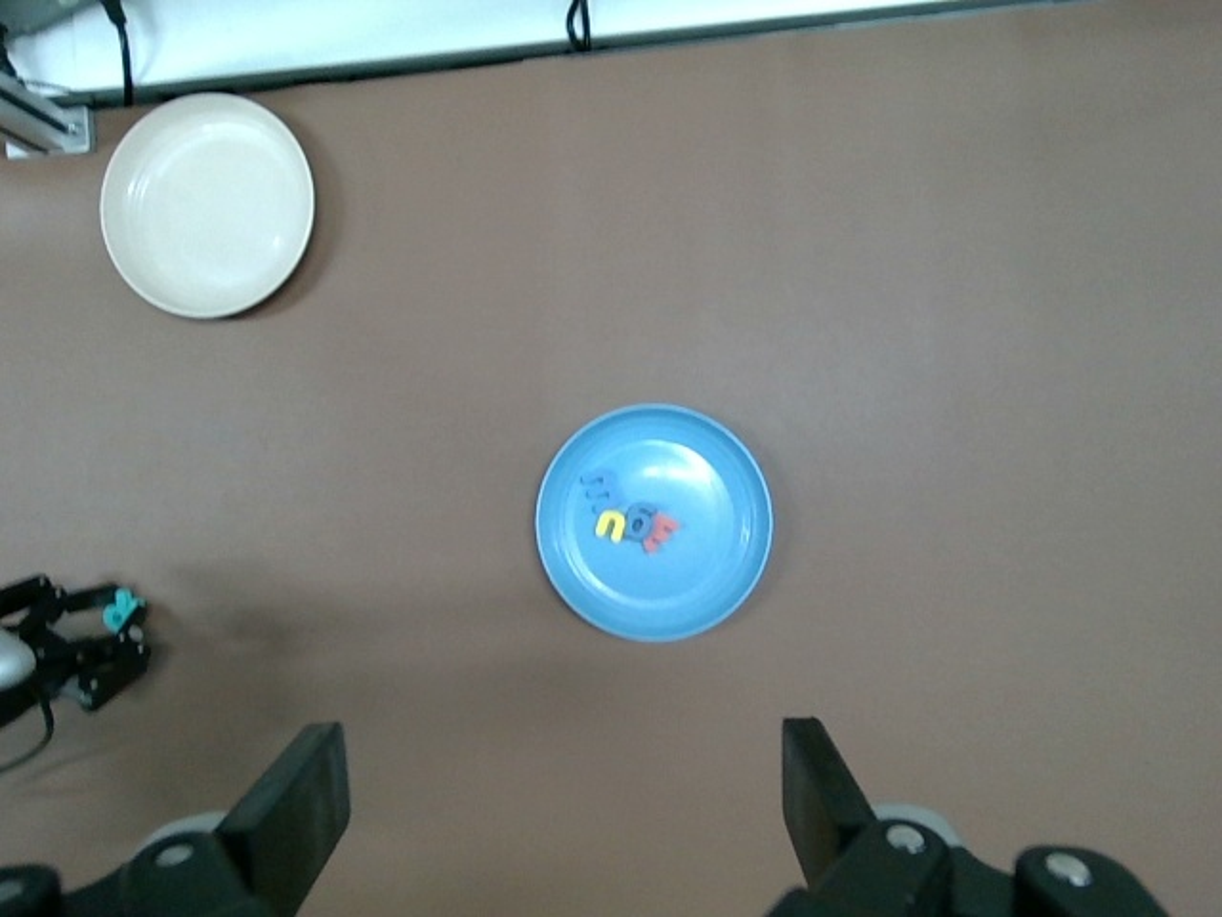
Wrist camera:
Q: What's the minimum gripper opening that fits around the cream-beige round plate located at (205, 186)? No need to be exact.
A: 8 inches
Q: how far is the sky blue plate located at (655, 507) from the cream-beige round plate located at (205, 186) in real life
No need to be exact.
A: 20 inches
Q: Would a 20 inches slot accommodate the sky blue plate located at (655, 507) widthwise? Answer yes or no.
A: Yes
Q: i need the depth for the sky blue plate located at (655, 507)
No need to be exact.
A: 25 inches
